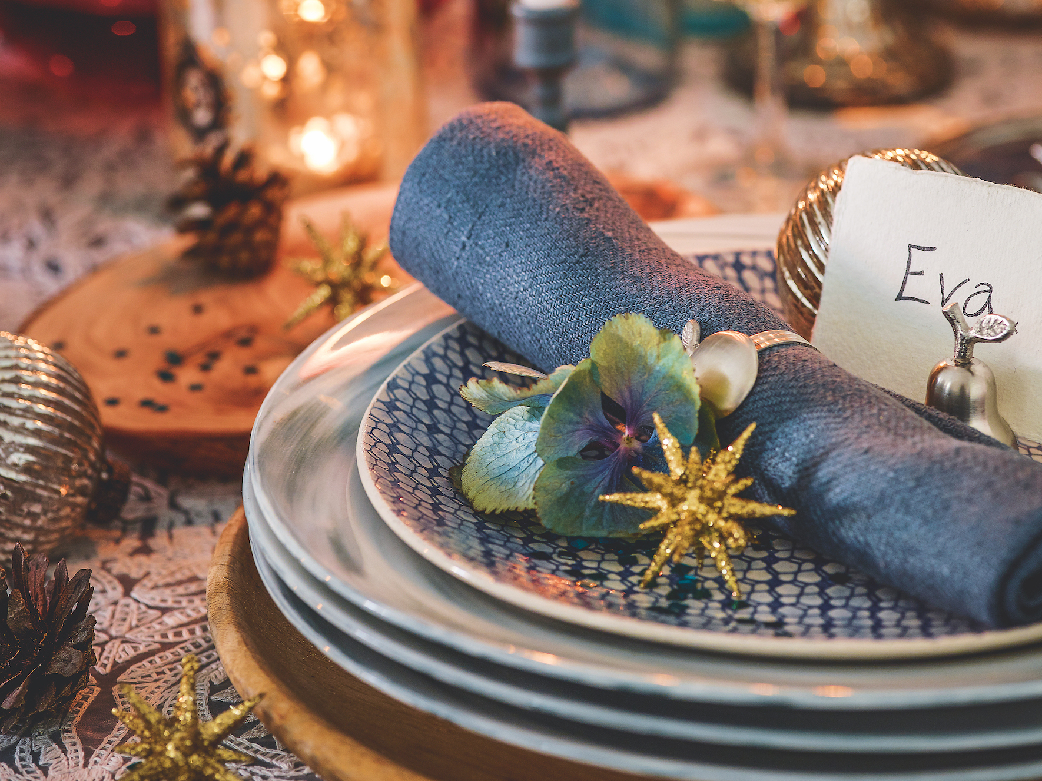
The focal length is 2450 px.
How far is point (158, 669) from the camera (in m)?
0.661
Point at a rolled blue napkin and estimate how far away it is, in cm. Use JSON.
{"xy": [799, 399], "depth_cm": 61.9}
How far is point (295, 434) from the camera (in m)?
0.645
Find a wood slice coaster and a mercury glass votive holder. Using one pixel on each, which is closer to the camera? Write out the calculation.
Wood slice coaster: at (219, 332), depth ≈ 79.8 cm
Mercury glass votive holder: at (294, 32), depth ≈ 88.4 cm
Depths: 79.8 < 88.4
Closer: wood slice coaster
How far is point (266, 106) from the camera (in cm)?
89.6
